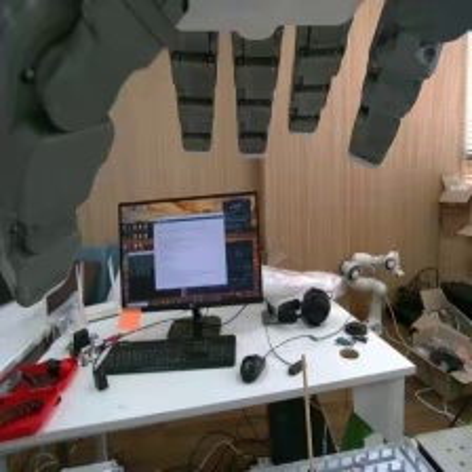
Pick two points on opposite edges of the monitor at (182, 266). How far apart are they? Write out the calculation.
True size ≈ 52.9 cm
Edge pixels: (120, 271), (259, 261)
Size in the image = sqrt((259 - 120)^2 + (271 - 261)^2) = 139 px
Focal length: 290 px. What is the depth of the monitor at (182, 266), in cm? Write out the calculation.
Distance = focal length * true size / size in the image = 290 * 52.9 / 139 = 110.4 cm
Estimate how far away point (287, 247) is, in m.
2.713
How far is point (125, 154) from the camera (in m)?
2.603
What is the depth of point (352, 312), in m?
2.933
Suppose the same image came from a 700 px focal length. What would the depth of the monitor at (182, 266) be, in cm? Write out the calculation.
Distance = focal length * true size / size in the image = 700 * 52.9 / 139 = 266.4 cm
